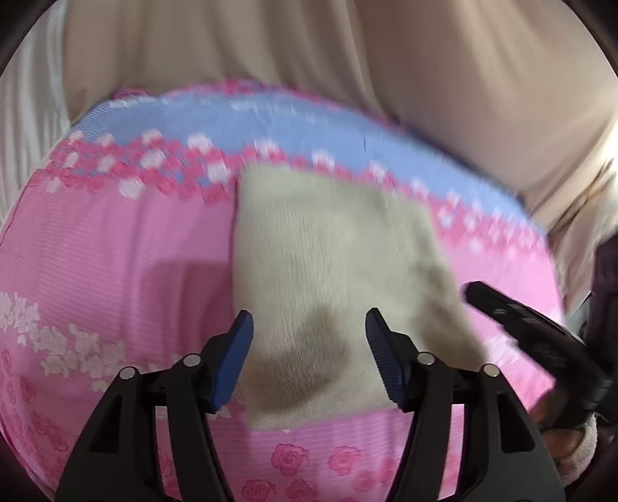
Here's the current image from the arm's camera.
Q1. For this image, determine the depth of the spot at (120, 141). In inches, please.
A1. about 10.1 inches

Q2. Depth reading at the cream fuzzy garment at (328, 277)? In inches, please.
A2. about 7.9 inches

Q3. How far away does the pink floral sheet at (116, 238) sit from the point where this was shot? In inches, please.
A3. about 7.7 inches

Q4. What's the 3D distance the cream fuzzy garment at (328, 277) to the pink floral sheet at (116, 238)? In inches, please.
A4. about 9.1 inches

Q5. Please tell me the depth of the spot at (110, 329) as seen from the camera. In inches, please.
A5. about 6.0 inches

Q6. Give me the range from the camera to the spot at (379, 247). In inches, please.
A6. about 9.3 inches

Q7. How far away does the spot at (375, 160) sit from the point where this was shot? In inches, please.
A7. about 15.4 inches

